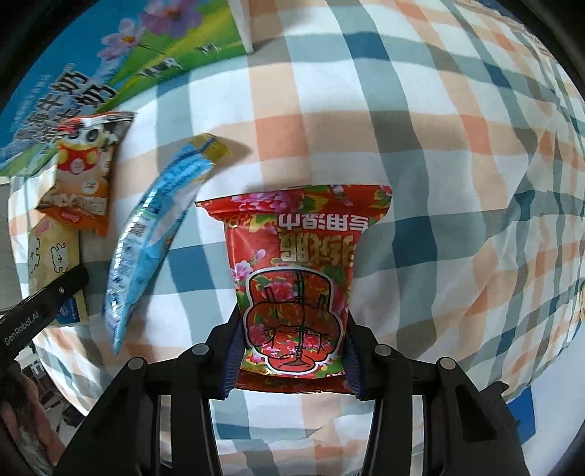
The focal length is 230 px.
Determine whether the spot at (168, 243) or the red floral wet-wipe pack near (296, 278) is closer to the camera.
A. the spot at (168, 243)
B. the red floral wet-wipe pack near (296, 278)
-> B
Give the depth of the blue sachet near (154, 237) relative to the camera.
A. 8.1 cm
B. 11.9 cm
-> B
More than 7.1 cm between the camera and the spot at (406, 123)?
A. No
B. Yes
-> B
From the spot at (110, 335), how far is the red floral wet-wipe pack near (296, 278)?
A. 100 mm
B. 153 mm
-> B
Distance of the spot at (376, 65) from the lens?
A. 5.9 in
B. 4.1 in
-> B
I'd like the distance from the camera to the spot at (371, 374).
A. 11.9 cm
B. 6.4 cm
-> B
